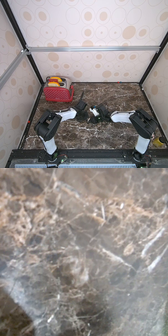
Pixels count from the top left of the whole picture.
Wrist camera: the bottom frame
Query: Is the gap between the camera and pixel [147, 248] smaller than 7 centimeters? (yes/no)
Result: No.
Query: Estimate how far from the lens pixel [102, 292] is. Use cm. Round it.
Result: Approx. 12 centimeters.
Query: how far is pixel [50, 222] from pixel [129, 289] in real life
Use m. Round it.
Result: Approx. 0.08 meters.
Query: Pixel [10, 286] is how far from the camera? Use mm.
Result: Approx. 79 millimeters.
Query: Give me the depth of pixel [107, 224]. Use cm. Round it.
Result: Approx. 11 centimeters.
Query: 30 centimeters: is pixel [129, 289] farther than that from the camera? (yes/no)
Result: No.
